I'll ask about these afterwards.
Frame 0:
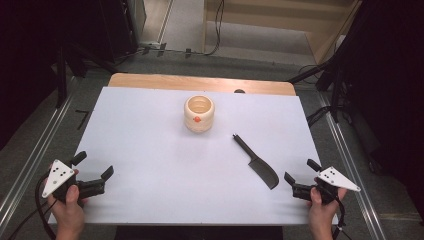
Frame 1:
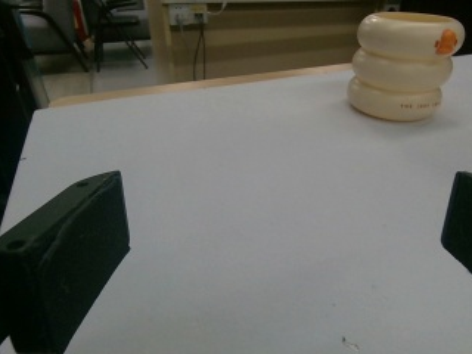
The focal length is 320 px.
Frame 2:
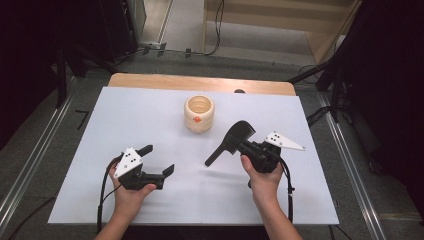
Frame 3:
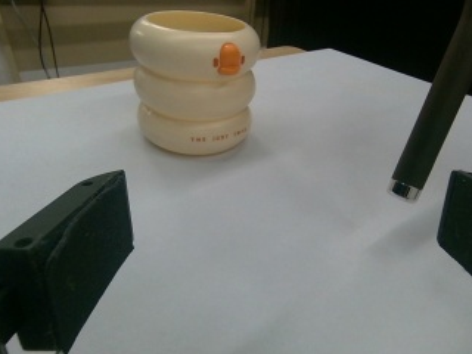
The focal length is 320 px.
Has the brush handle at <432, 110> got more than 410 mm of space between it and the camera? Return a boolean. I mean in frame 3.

False

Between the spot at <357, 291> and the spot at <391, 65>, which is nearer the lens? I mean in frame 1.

The spot at <357, 291>

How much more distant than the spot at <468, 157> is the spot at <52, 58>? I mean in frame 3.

1006 mm

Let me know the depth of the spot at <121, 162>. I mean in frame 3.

264 mm

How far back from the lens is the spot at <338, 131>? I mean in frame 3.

340 mm

